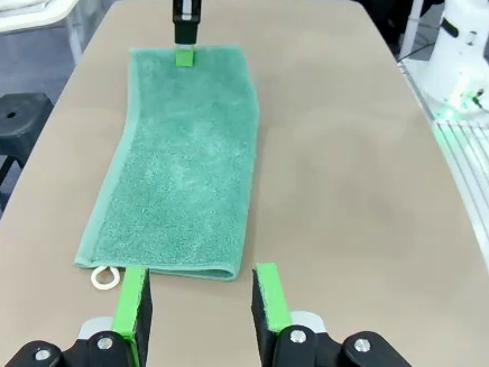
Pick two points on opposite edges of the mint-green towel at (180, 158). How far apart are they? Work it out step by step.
Physical size: about 18.4 cm
Edges: (117, 150), (252, 169)
Size in the image = sqrt((252 - 117)^2 + (169 - 150)^2) = 136 px
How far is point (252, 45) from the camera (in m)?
0.731
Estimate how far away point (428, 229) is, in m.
0.435
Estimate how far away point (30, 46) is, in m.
2.635
